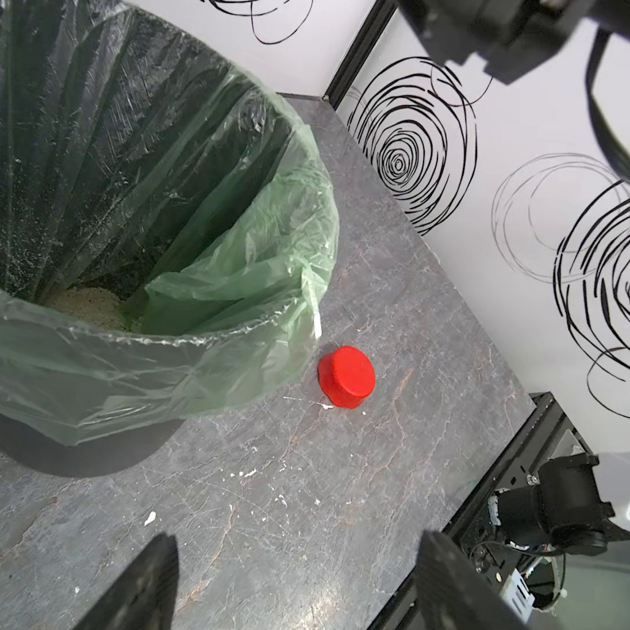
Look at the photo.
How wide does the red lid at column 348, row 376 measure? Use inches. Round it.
3in
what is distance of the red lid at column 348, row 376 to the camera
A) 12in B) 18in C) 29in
B) 18in
